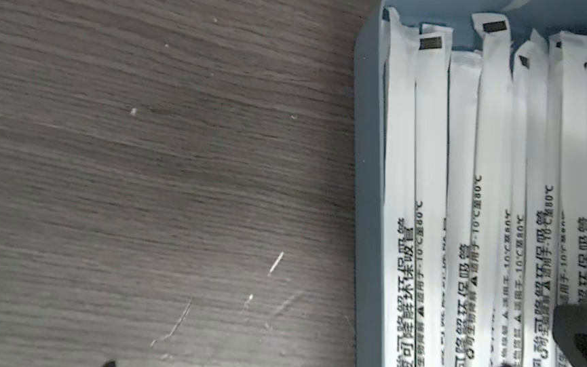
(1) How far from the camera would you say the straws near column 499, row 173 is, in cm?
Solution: 20.9 cm
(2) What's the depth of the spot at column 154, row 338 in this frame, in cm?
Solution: 18.0 cm
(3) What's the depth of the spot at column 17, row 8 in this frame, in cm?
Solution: 16.5 cm
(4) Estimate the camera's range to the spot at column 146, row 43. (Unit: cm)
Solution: 17.8 cm
